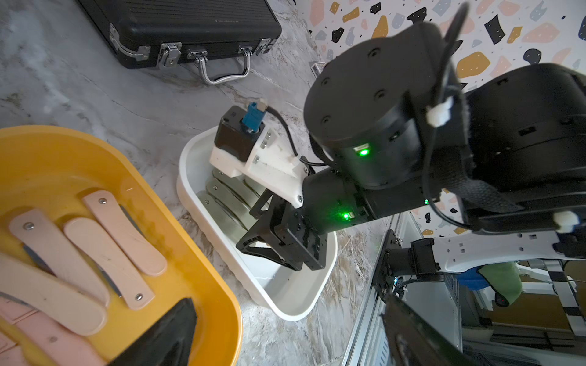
In this image, the depth of the white tub at (x=295, y=313) is roughly 9.9 inches.
Looking at the spot at pixel (x=115, y=228) and the black briefcase at (x=178, y=29), the one further back is the black briefcase at (x=178, y=29).
With the spot at pixel (x=165, y=339) set to zero depth, the spot at pixel (x=200, y=104) sits at 9.4 inches.
Of the mustard-yellow tub at (x=228, y=304) and the spot at pixel (x=268, y=96), the more remote from the camera is the spot at pixel (x=268, y=96).
